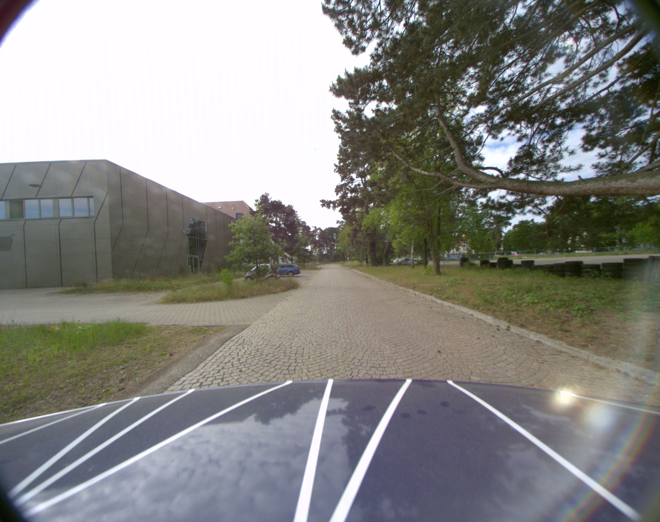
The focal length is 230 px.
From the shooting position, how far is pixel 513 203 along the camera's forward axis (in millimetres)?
11888

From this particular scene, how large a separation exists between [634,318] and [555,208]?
7812 millimetres

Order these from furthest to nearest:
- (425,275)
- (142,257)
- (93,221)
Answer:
(142,257) > (93,221) > (425,275)

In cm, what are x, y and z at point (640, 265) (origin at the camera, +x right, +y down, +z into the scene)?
(1239, 7, 928)

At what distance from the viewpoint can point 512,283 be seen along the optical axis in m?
10.3

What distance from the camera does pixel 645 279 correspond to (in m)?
8.77

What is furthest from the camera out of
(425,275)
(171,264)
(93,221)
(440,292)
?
(171,264)

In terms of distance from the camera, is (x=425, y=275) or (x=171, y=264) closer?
(x=425, y=275)

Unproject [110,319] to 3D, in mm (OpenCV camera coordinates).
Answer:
(-7279, 1830, 7657)

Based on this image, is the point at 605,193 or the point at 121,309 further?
the point at 121,309

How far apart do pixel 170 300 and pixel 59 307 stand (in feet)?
17.3

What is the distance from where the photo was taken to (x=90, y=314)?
8.61 m

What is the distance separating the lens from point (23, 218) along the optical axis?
21.3 metres

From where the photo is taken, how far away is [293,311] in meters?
7.99

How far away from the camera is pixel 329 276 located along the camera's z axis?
24.7 meters

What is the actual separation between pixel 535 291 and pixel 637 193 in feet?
12.2

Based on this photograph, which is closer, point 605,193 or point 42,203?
point 605,193

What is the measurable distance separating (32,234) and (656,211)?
120 ft

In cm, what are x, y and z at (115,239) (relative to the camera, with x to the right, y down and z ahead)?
(-1755, -199, 1888)

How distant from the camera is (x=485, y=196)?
11936 millimetres

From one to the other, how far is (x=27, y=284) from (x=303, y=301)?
956 inches

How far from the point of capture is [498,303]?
6.97 meters

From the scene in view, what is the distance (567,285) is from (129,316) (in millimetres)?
15695
